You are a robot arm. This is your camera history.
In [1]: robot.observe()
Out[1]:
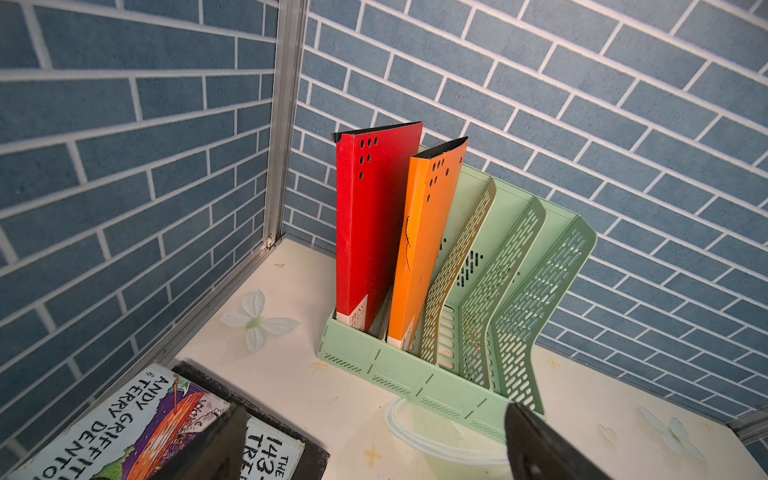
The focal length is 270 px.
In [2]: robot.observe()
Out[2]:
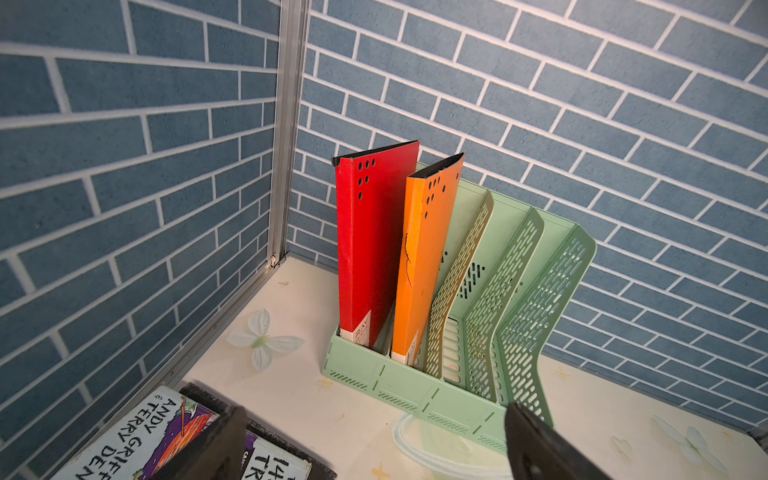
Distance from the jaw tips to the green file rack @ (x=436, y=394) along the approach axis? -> 19.3cm
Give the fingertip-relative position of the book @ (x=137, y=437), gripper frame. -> 24.3cm left, then 18.8cm down, then 10.5cm forward
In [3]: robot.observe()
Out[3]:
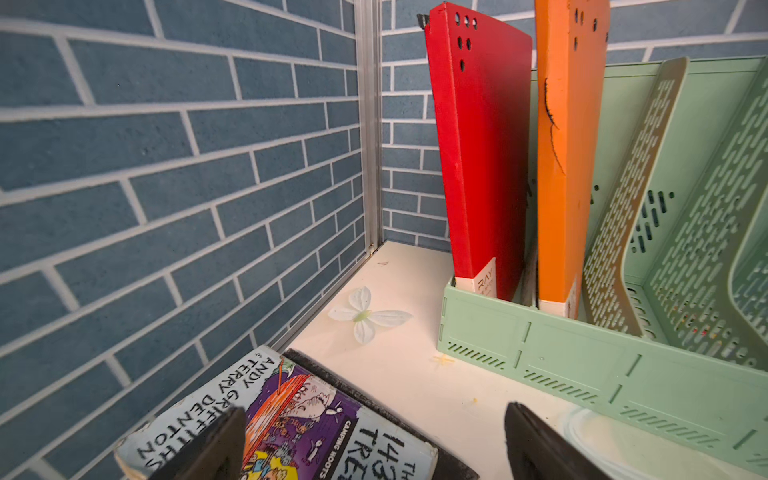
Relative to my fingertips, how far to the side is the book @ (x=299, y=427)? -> 6.0cm left
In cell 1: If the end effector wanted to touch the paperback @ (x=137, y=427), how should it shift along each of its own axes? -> 23.4cm left, then 17.1cm down, then 10.2cm forward
